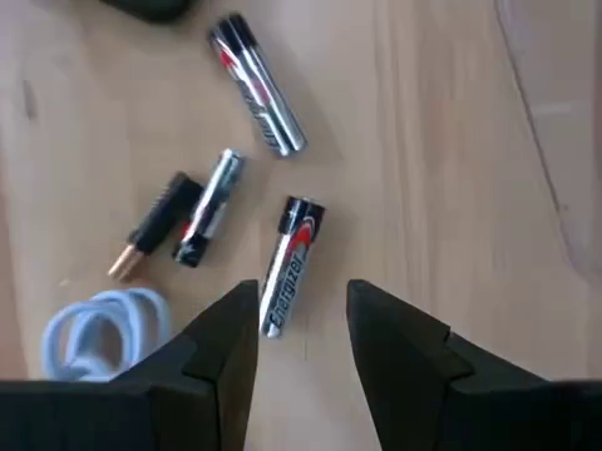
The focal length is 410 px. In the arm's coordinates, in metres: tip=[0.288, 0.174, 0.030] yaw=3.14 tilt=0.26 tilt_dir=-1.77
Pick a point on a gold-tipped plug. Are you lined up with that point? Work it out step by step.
Gold-tipped plug: pixel (151, 224)
Where the gripper would land: (295, 272)
Error right in the image ≈ -0.050 m
Error up in the image ≈ 0.018 m
Image right, in the arm's axes = (cos(yaw), sin(yaw)) = (cos(3.14), sin(3.14)) = (-1.000, 0.002)
Image up, in the arm's axes = (-sin(yaw), cos(yaw)) = (-0.002, -1.000)
Move = error right × image right + error up × image up = -0.050 × (-1.000, 0.002) + 0.018 × (-0.002, -1.000) = (0.050, -0.018) m
Target = tip + move = (0.288, 0.174) + (0.050, -0.018) = (0.338, 0.156) m
Length of the move = √(0.050² + (-0.018)²) = 0.053 m
Lined up (within 0.02 m)? 0.053 ≥ 0.02, so no
